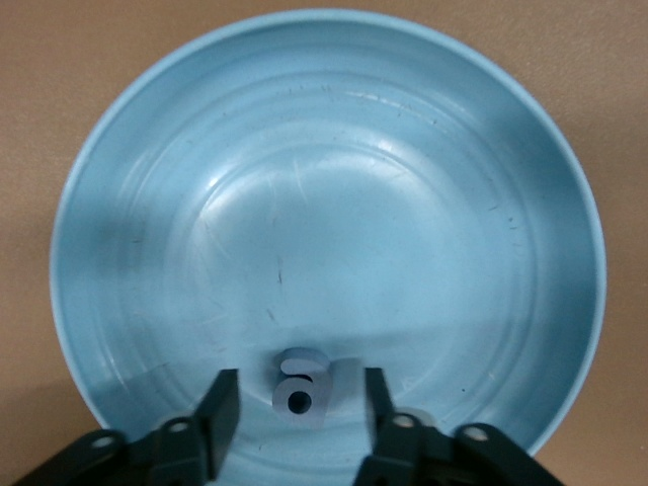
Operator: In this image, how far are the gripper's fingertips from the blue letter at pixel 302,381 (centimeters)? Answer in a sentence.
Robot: The distance from the fingertips to the blue letter at pixel 302,381 is 0.3 centimeters.
